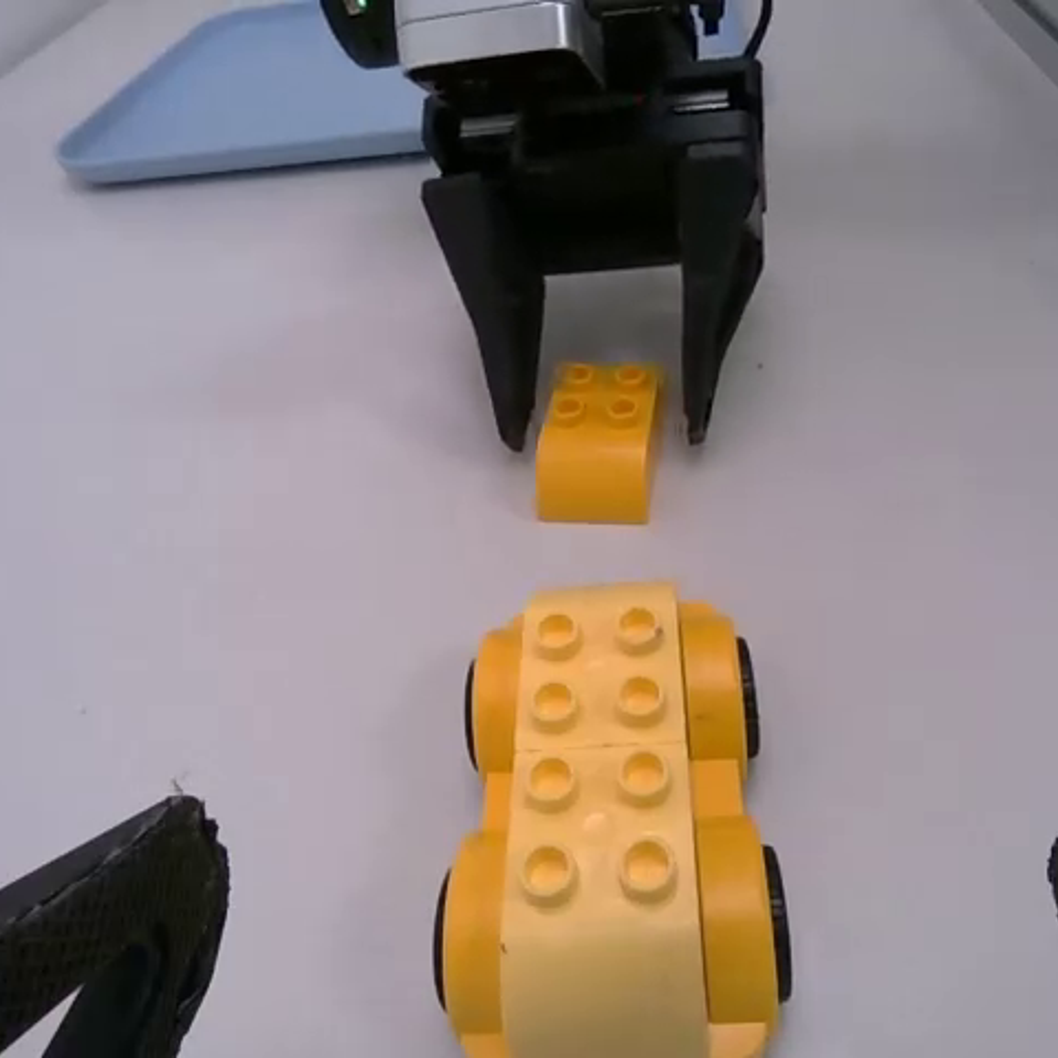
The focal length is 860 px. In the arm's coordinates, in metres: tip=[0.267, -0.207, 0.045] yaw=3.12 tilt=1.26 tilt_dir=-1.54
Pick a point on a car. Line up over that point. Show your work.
Car: at (600, 821)
Spot straight below the gripper: (676, 992)
Offset right in the image ≈ -0.013 m
Offset up in the image ≈ 0.027 m
Image right, in the arm's axes = (cos(yaw), sin(yaw)) = (cos(3.12), sin(3.12)) = (-1.000, 0.022)
Image up, in the arm's axes = (-sin(yaw), cos(yaw)) = (-0.022, -1.000)
Move = offset right × image right + offset up × image up = -0.013 × (-1.000, 0.022) + 0.027 × (-0.022, -1.000) = (0.012, -0.027) m
Goal = tip + move = (0.267, -0.207) + (0.012, -0.027) = (0.279, -0.234) m
Distance to move = √(0.012² + (-0.027)²) = 0.030 m
Lined up before the move (within 0.02 m)? 0.030 ≥ 0.02, so no
